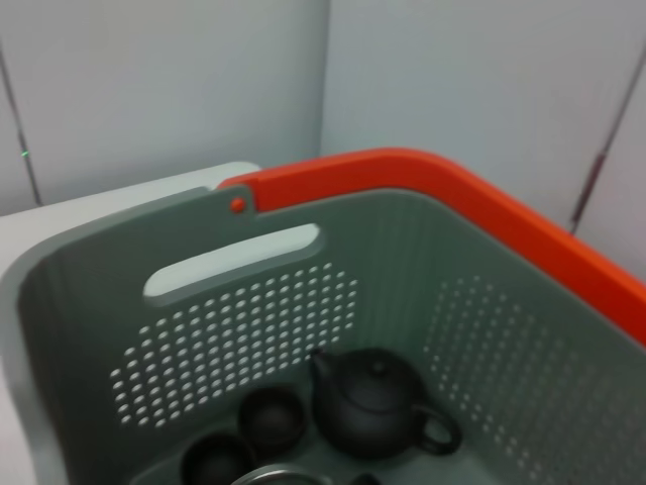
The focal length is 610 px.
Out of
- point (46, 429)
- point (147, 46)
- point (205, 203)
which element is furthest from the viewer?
point (147, 46)

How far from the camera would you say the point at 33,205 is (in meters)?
0.654

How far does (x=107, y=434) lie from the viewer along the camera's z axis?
1.175ft

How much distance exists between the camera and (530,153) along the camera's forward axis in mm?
482

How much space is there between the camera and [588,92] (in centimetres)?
42.3

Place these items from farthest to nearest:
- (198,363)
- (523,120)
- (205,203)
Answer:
(523,120), (198,363), (205,203)

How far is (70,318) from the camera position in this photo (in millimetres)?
304

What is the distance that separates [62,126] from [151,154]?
0.323 feet

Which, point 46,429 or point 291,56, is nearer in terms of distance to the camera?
point 46,429

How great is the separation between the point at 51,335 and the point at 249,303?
0.118 meters

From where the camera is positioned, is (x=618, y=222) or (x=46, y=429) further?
(x=618, y=222)

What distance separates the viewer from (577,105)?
0.433 metres

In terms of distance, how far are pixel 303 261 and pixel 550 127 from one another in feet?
0.722

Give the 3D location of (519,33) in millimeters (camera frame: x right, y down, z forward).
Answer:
(142, -159, 460)

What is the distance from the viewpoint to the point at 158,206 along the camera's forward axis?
31.4 cm

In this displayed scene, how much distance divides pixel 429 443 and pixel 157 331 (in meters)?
0.197

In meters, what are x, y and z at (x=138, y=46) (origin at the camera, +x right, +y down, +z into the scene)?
(-0.190, -0.199, 0.615)

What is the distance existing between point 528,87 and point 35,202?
1.653 ft

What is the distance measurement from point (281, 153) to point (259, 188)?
0.448 metres

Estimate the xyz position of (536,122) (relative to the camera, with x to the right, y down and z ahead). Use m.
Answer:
(0.158, -0.094, 0.469)

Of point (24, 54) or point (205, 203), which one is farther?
point (24, 54)

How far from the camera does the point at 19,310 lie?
25.8 cm

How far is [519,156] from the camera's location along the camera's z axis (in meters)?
0.492
